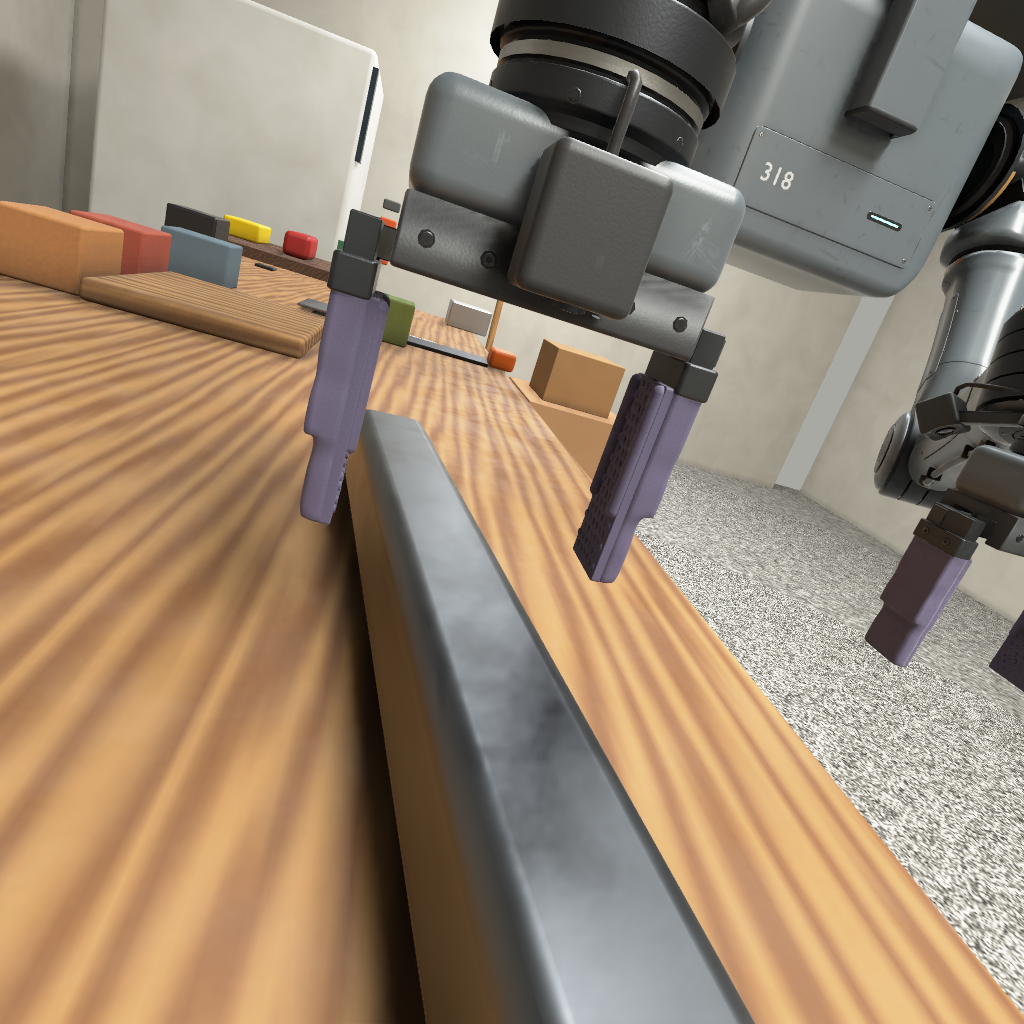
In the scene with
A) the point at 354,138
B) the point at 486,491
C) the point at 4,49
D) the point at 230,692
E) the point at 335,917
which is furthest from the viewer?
the point at 4,49

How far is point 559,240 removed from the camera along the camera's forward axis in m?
0.15

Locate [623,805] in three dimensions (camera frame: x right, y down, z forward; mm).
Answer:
(27, 70, 150)

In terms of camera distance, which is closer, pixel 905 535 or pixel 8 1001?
pixel 8 1001

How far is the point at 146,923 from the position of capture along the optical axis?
14.1 cm

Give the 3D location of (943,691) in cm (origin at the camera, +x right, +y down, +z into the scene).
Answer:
(184.2, 76.6, 267.6)

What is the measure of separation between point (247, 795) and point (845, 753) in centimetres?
221.6

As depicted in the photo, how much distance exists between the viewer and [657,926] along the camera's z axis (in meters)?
0.12

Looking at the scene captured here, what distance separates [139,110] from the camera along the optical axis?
9.835 feet

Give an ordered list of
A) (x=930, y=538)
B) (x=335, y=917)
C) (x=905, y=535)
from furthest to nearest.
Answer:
(x=905, y=535) > (x=930, y=538) > (x=335, y=917)

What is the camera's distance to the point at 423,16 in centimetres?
428.3

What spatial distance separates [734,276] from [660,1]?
5745 mm

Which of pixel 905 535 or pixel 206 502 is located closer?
pixel 206 502

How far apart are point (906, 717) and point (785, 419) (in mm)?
4009

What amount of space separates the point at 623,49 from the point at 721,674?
0.28 m

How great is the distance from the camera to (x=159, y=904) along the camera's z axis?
0.478 ft

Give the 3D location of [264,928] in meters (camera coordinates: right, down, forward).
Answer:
(-0.058, 0.098, 0.148)

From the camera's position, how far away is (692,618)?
0.39 metres

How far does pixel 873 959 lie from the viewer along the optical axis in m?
0.19

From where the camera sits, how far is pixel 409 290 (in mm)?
4926

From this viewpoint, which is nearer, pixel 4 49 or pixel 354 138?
pixel 354 138

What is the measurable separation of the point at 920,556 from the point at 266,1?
5390mm

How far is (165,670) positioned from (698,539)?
367.3 centimetres
